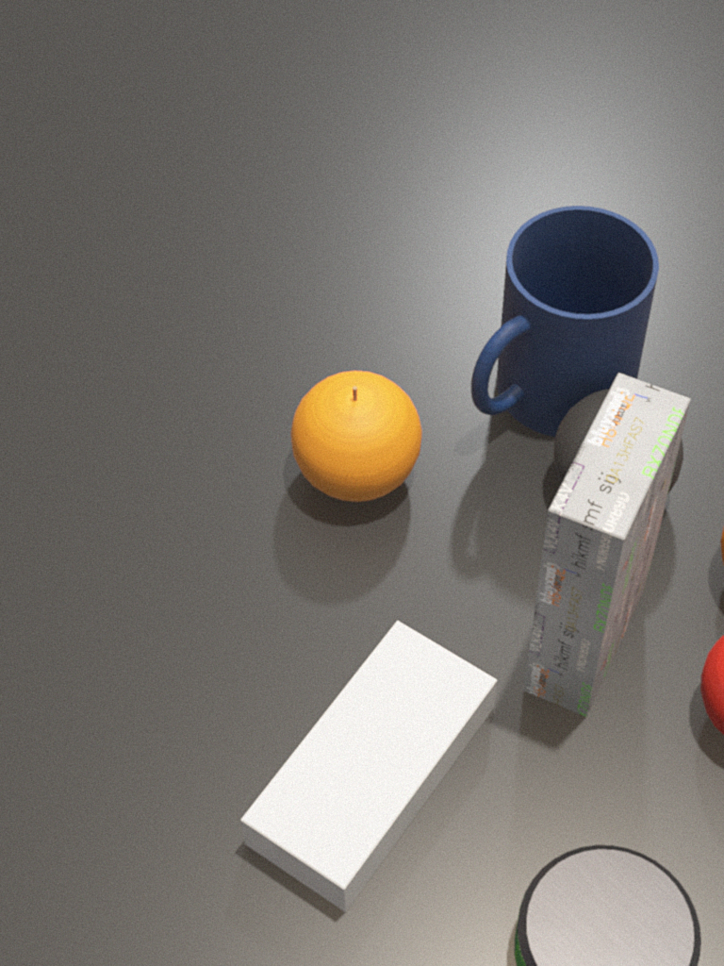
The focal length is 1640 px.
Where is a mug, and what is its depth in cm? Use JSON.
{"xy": [559, 343], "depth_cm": 89.5}
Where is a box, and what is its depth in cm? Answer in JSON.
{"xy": [602, 541], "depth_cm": 72.6}
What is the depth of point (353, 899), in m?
0.80
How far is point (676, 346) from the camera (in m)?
1.00
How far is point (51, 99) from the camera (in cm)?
113.5
